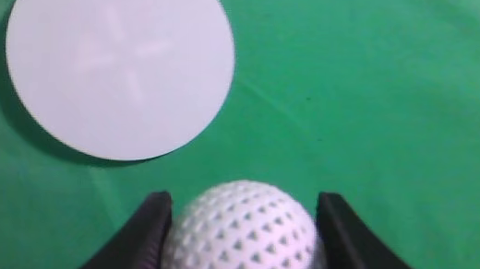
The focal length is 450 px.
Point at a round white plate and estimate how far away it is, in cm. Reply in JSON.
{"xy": [120, 49], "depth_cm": 24.8}
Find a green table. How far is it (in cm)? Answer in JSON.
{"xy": [387, 71], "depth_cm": 24.9}
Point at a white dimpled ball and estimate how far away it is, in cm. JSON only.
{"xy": [244, 263], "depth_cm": 9.5}
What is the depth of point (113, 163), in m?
0.263
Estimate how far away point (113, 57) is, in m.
0.248
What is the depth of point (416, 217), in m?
0.258
